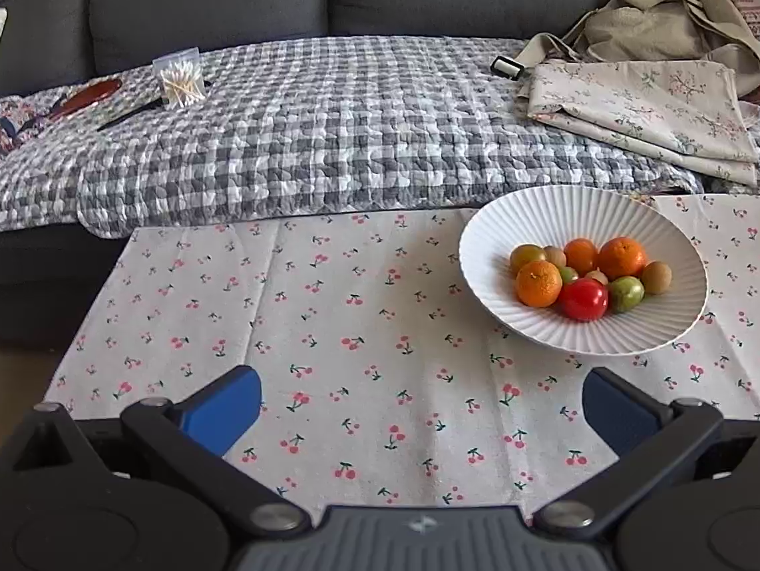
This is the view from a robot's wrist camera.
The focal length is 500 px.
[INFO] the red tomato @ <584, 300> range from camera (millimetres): 363
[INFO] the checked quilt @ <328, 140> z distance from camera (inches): 20.9
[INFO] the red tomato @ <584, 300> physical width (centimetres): 4.0
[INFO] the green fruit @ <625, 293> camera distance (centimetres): 37.0
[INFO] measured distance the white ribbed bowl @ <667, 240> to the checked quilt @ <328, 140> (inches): 14.4
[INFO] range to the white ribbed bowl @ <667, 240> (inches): 16.4
